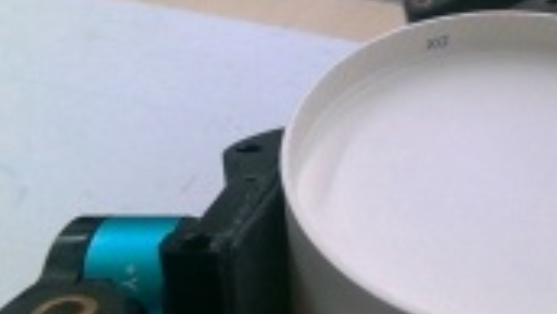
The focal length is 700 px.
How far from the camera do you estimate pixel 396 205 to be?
0.083 m

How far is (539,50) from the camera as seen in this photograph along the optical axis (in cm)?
10.2

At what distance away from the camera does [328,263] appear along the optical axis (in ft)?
0.249

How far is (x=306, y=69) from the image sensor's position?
17.90 inches

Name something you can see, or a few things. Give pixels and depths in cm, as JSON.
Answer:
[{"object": "cup", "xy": [529, 270], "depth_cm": 7.3}]

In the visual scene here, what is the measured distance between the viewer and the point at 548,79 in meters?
0.095

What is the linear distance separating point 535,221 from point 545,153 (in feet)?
0.037

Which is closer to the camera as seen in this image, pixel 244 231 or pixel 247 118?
pixel 244 231

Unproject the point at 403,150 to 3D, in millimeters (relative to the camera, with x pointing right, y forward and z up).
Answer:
(16, 89, 1)

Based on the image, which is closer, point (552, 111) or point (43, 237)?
point (552, 111)

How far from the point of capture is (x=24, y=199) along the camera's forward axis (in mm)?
356

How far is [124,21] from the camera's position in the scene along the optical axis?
20.06 inches

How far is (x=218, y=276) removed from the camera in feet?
0.252

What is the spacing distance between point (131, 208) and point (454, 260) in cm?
28.6

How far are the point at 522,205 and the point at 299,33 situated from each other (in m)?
0.429

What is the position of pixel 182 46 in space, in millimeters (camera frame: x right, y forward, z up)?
(-58, 478, 71)

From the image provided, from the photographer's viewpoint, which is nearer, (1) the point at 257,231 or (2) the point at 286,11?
(1) the point at 257,231

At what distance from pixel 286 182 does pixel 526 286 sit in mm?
30
